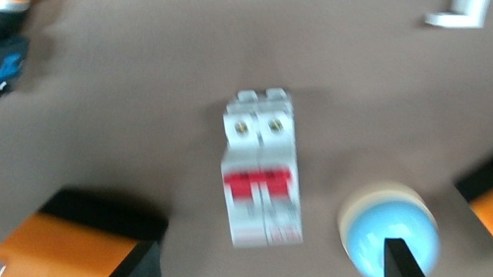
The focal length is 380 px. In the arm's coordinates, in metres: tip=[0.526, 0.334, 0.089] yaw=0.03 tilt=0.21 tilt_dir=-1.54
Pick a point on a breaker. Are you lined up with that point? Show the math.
Breaker: pixel (261, 170)
Where the gripper would land: (274, 212)
Gap right in the image: about -0.005 m
Gap up in the image: about 0.024 m
Image right, in the arm's axes = (cos(yaw), sin(yaw)) = (cos(0.03), sin(0.03)) = (1.000, 0.030)
Image up, in the arm's axes = (-sin(yaw), cos(yaw)) = (-0.030, 1.000)
Move = gap right * image right + gap up * image up = -0.005 * (1.000, 0.030) + 0.024 * (-0.030, 1.000) = (-0.006, 0.024) m
New position = tip + move = (0.526, 0.334) + (-0.006, 0.024) = (0.520, 0.358) m
Length of the move = sqrt((-0.006)^2 + 0.024^2) = 0.025 m
Lined up (within 0.02 m)? 0.025 >= 0.02, so no
